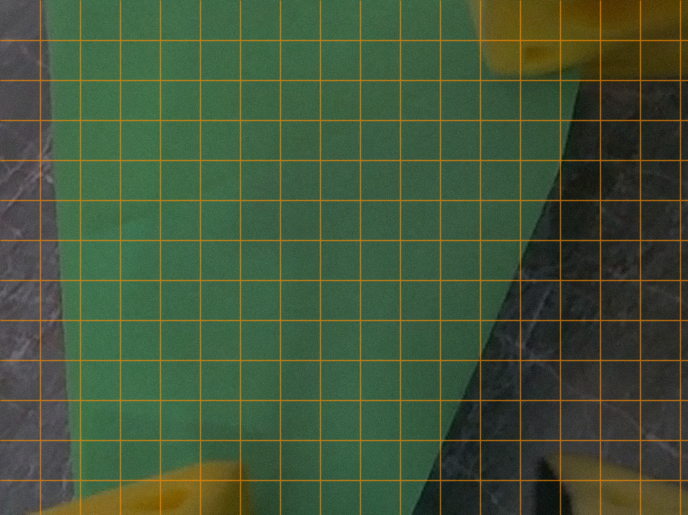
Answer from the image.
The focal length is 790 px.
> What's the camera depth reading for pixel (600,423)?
~10.4 centimetres.
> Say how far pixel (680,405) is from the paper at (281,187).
~6.3 centimetres.
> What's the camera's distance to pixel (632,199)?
~11.4 centimetres.
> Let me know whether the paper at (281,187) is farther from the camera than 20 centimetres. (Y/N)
N.
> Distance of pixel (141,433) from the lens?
~11.7 centimetres.
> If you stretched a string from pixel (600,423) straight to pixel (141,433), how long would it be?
~6.4 centimetres.
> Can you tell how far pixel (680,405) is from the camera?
~10.1 centimetres.
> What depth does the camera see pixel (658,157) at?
~11.5 centimetres.
